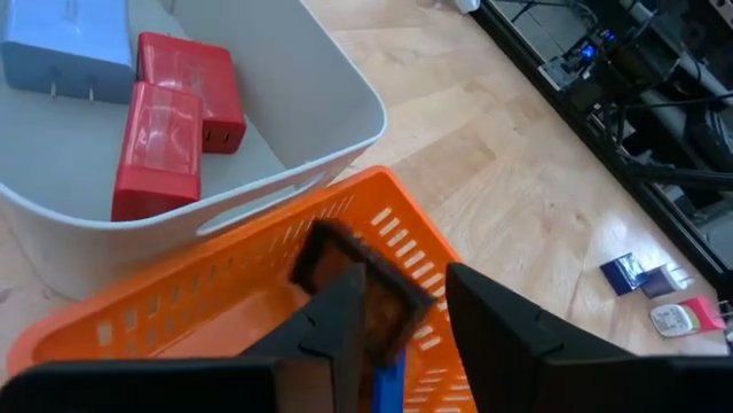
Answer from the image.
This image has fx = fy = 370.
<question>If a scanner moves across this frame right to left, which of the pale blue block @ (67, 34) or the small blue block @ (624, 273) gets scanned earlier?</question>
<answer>the small blue block</answer>
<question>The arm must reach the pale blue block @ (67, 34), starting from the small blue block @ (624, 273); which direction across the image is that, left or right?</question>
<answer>left</answer>
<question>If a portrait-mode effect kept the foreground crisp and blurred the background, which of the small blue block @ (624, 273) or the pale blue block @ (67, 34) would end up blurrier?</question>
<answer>the small blue block</answer>
